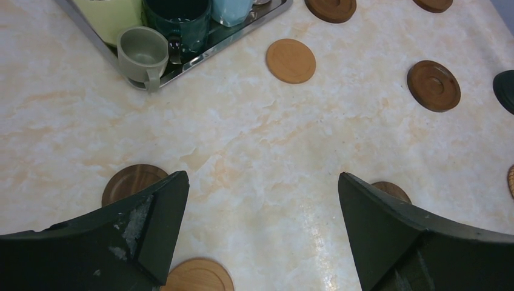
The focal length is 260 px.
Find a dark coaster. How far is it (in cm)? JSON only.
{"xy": [433, 83], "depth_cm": 50.8}
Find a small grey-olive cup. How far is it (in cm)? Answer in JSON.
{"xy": [136, 65], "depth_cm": 33.4}
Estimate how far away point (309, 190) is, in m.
0.391
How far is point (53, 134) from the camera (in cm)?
34.5
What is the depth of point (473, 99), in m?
0.523
